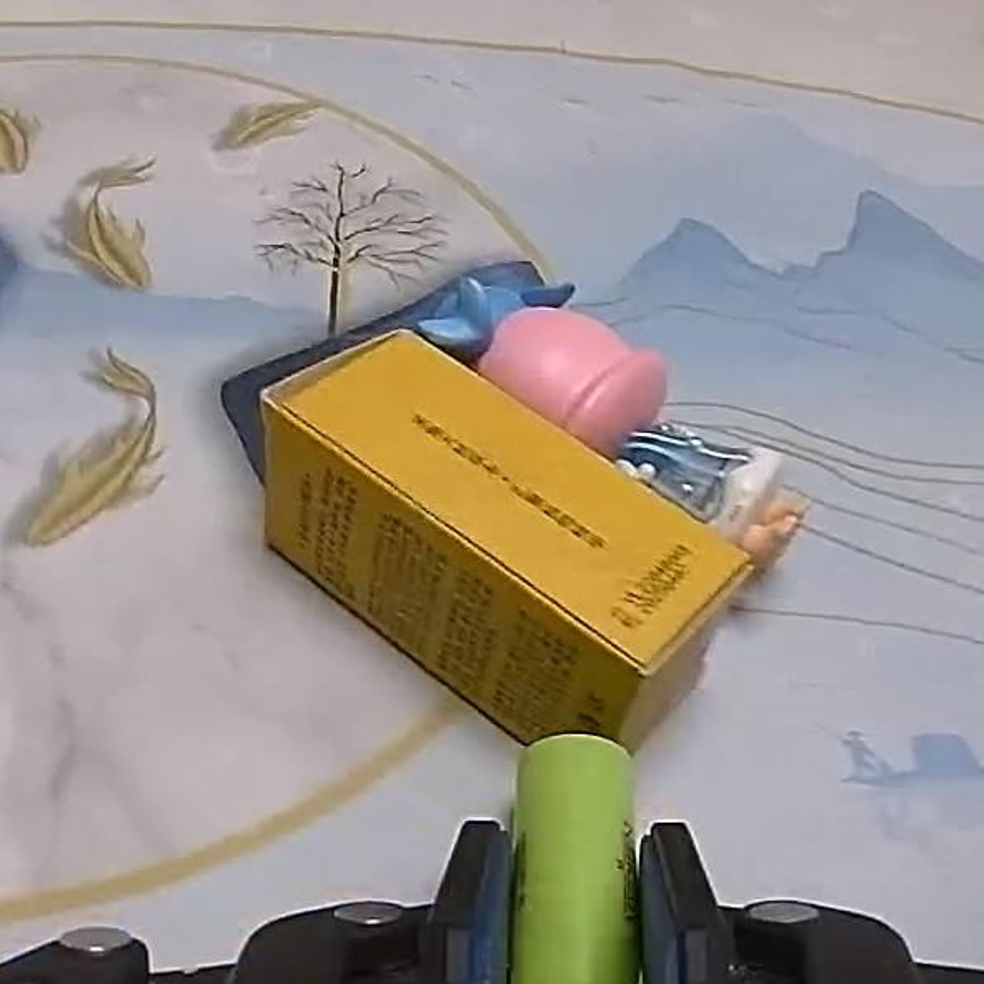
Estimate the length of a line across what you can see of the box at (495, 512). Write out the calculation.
True span ≈ 4.2 cm
Edges: (403, 649), (554, 426)
Span in pixels = √((554 - 403)² + (649 - 426)²) = 269 px
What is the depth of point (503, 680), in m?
0.187
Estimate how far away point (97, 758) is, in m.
0.175
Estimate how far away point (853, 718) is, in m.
0.212
